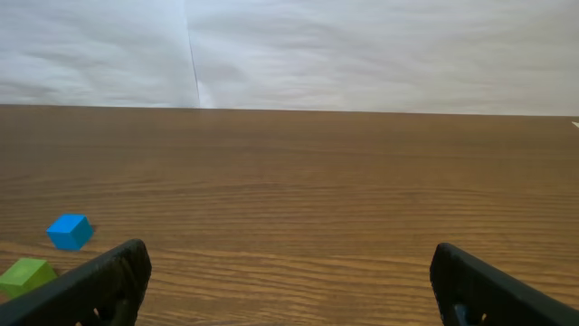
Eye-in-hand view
How far back from the lens is the green cube at [31, 273] in centimeters? No need to be exact.
Answer: Around 26 centimetres.
Looking at the gripper, is the small blue cube at [69, 232] off to its left or its right?
Answer: Left.
Tell me the along-axis distance from the gripper's tips to the small blue cube at [69, 232]. Use centimeters. No need to be exact.
Answer: Around 16 centimetres.
In the wrist camera image, what side-to-side and up-down translation aligns the tool tip with the green cube at [31, 273] in centimeters? No need to be exact.
Answer: 23 centimetres to the left and 13 centimetres down.
